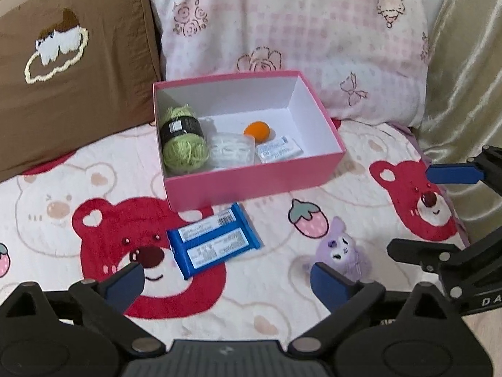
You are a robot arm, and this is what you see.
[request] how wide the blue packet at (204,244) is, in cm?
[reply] 7.4 centimetres
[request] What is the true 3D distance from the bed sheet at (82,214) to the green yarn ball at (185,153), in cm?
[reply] 21.3 centimetres
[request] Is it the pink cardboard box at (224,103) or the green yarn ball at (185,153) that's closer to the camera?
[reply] The green yarn ball
